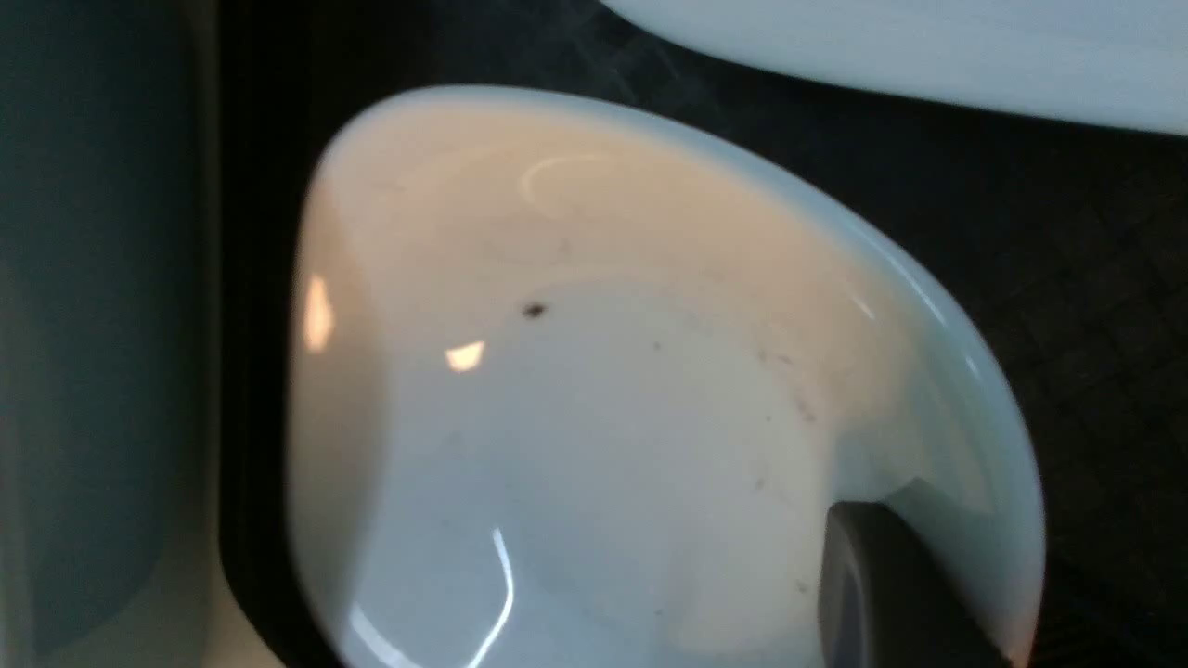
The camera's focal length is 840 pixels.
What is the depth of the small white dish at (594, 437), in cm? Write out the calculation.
Actual size ≈ 11.8 cm
Opposite edges: (290, 377), (1002, 377)
Size in pixels = 1002 - 290 = 712 px
Distance = focal length · actual size / size in pixels = 840 · 11.8 / 712 = 13.9 cm
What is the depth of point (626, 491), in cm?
14.7
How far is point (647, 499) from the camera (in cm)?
14.6
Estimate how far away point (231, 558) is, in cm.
17.1
